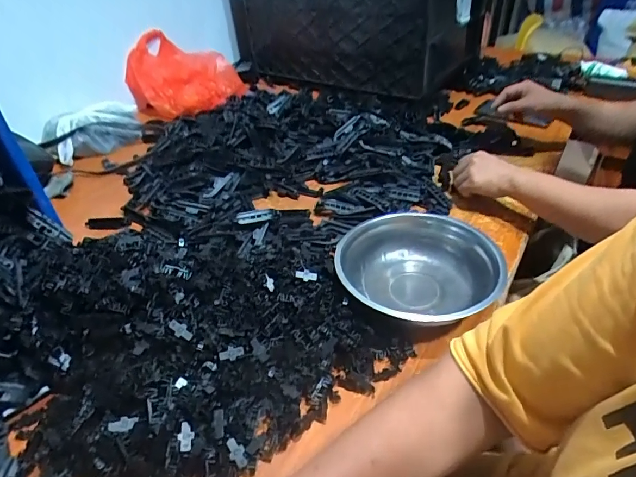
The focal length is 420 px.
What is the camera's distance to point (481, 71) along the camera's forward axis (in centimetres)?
137.5

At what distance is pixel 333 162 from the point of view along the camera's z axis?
2.694 ft

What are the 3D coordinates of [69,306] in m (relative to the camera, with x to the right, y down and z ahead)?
(-0.256, 0.070, 0.434)

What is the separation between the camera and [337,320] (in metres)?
0.49

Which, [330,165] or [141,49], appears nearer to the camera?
[330,165]

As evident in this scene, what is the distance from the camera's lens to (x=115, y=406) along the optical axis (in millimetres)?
399

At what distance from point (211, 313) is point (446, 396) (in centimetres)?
26.2

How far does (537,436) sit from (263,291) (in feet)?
1.03

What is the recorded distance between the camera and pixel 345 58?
4.260ft

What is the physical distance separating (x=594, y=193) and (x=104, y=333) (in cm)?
64.0

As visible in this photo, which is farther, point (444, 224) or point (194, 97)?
point (194, 97)

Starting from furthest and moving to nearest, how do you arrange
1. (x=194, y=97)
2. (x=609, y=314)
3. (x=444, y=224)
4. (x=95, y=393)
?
(x=194, y=97)
(x=444, y=224)
(x=95, y=393)
(x=609, y=314)

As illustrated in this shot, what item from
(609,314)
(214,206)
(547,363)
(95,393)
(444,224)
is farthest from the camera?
(214,206)

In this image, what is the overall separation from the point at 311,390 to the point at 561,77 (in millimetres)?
1133

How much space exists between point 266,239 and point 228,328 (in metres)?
0.22

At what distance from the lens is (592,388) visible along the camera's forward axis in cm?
27.0

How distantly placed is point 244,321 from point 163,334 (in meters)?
0.09

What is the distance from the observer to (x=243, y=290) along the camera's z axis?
505 millimetres

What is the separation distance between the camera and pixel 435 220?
598 millimetres

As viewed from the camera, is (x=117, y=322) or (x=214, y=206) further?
(x=214, y=206)

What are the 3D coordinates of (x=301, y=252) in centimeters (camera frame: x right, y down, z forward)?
(-2.5, 2.1, 62.5)

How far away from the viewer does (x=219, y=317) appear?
0.47 meters

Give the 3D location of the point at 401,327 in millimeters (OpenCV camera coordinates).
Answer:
(99, 106, 501)
